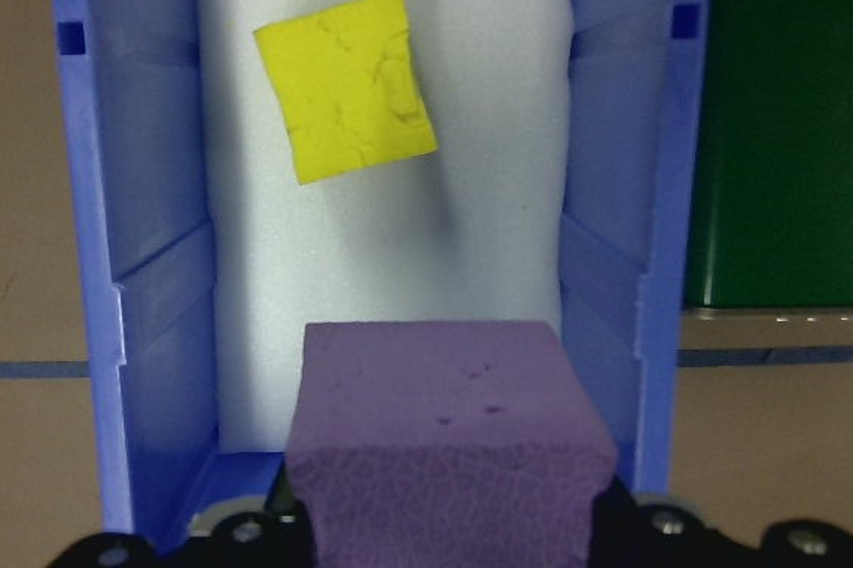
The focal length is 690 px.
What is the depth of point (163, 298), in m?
0.269
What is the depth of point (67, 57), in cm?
21.4
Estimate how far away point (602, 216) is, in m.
0.272
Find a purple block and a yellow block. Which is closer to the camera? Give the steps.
Purple block: at (451, 443), depth ≈ 11.4 cm
Yellow block: at (343, 84), depth ≈ 25.7 cm
Depths: 11.4 < 25.7
Closer to the camera: purple block
